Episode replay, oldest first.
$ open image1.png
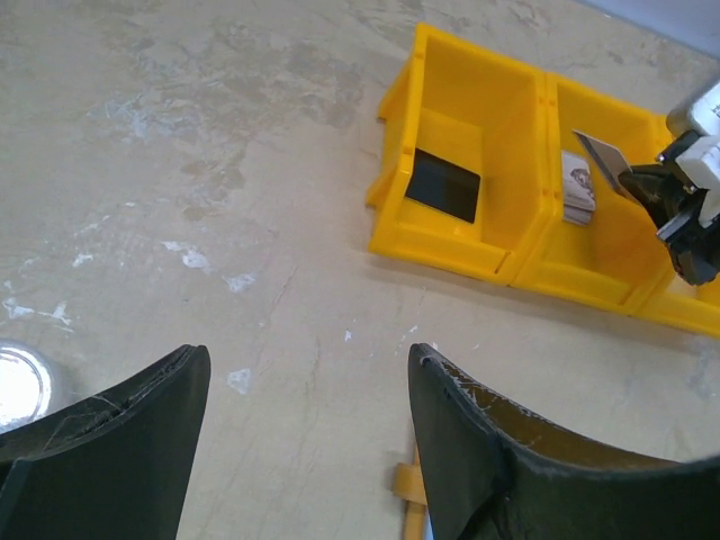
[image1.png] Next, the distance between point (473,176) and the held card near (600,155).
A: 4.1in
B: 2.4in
A: 4.1in

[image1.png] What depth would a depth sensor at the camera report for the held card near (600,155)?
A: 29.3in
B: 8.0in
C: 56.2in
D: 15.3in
D: 15.3in

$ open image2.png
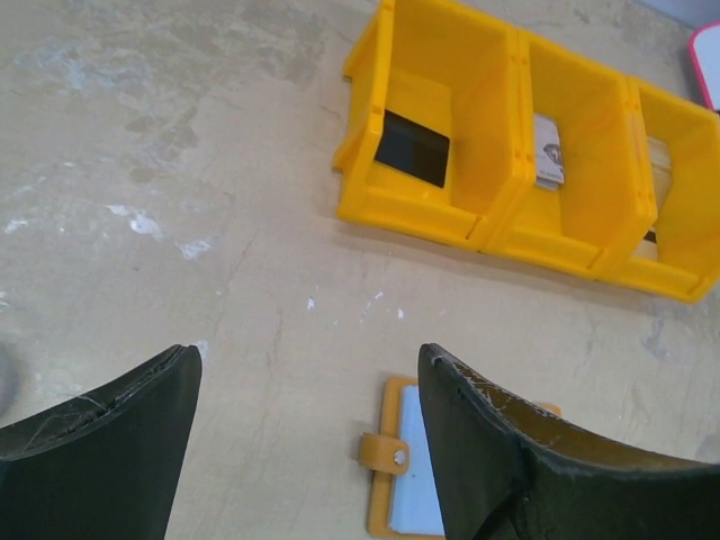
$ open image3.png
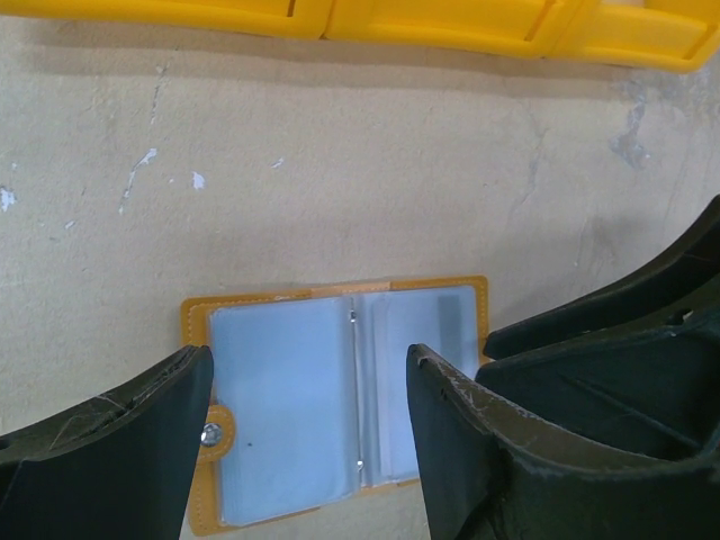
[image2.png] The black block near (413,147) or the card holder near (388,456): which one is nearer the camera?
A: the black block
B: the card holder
B: the card holder

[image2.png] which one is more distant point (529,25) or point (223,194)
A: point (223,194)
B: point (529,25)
B: point (529,25)

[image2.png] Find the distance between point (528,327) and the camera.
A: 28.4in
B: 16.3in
B: 16.3in

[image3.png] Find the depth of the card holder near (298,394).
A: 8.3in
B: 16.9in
A: 8.3in

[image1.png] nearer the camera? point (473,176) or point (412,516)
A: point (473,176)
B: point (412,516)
B: point (412,516)

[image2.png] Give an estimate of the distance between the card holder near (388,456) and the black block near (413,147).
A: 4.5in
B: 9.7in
B: 9.7in

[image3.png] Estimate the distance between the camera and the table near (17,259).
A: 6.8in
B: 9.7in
A: 6.8in

